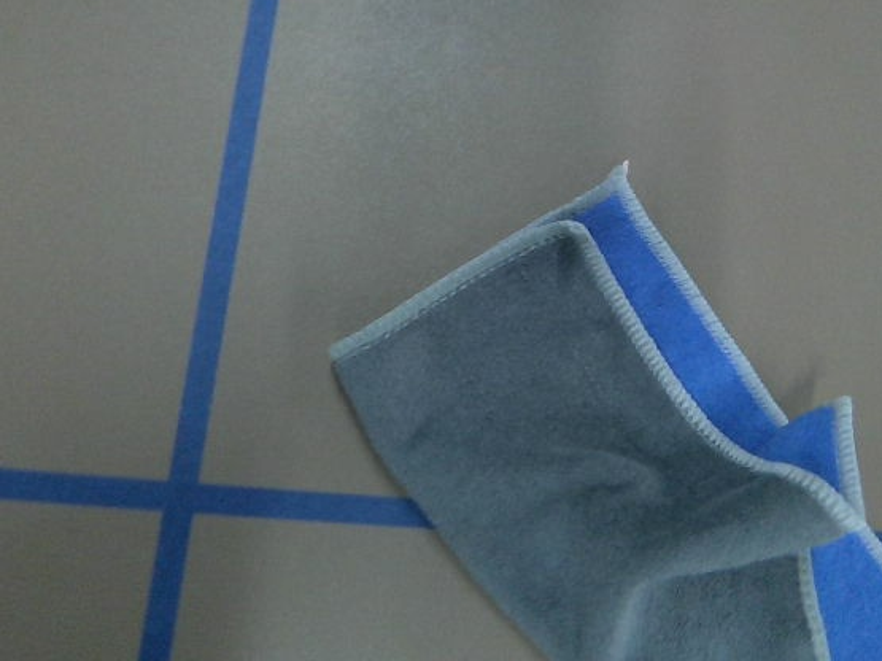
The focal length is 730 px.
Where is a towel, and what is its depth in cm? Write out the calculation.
Location: (560, 398)
Endpoints: (494, 598), (786, 417)
Size in pixels = sqrt((786 - 494)**2 + (598 - 417)**2) = 344 px
Real size ~ 13.0 cm
Distance = focal length * real size / size in pixels = 730 * 13.0 / 344 = 27.6 cm
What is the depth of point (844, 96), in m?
0.31
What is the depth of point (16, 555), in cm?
24.0
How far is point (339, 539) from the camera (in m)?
0.26
